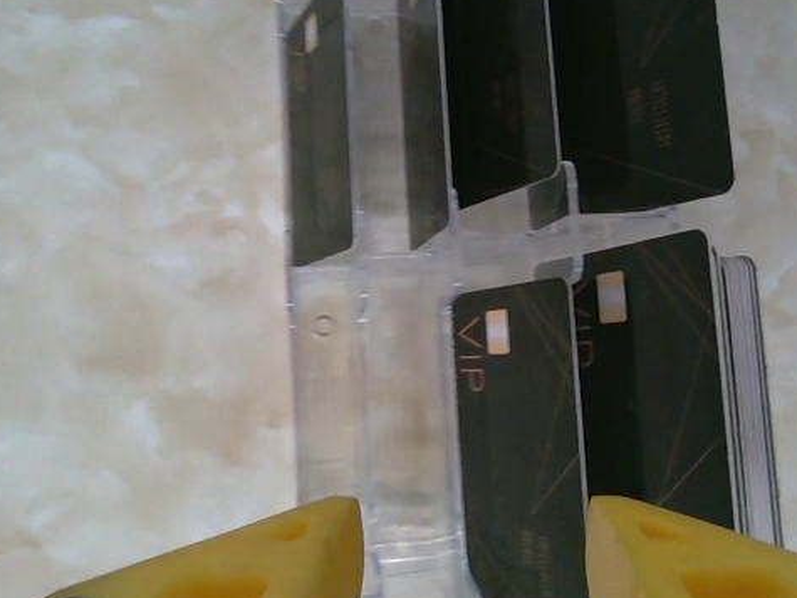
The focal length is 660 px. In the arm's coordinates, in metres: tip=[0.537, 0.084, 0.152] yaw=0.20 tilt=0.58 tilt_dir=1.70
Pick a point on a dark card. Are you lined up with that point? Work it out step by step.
Dark card: at (517, 407)
Spot straight below the gripper: (459, 453)
Error right in the picture ≈ 0.013 m
Error up in the picture ≈ 0.014 m
Picture right, in the arm's axes = (cos(yaw), sin(yaw)) = (cos(0.20), sin(0.20)) = (0.980, 0.199)
Picture up, in the arm's axes = (-sin(yaw), cos(yaw)) = (-0.199, 0.980)
Move = error right × picture right + error up × picture up = 0.013 × (0.980, 0.199) + 0.014 × (-0.199, 0.980) = (0.010, 0.016) m
Goal = tip + move = (0.537, 0.084) + (0.010, 0.016) = (0.547, 0.100) m
Length of the move = √(0.010² + 0.016²) = 0.019 m
Lined up (within 0.02 m)? 0.019 < 0.02, so yes
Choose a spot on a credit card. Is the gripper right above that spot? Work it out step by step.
Credit card: at (321, 175)
Spot straight below the gripper: (459, 453)
Error right in the picture ≈ -0.043 m
Error up in the picture ≈ 0.082 m
Picture right, in the arm's axes = (cos(yaw), sin(yaw)) = (cos(0.20), sin(0.20)) = (0.980, 0.199)
Picture up, in the arm's axes = (-sin(yaw), cos(yaw)) = (-0.199, 0.980)
Move = error right × picture right + error up × picture up = -0.043 × (0.980, 0.199) + 0.082 × (-0.199, 0.980) = (-0.058, 0.072) m
Goal = tip + move = (0.537, 0.084) + (-0.058, 0.072) = (0.479, 0.156) m
Length of the move = √((-0.058)² + 0.072²) = 0.092 m
Lined up (within 0.02 m)? 0.092 ≥ 0.02, so no
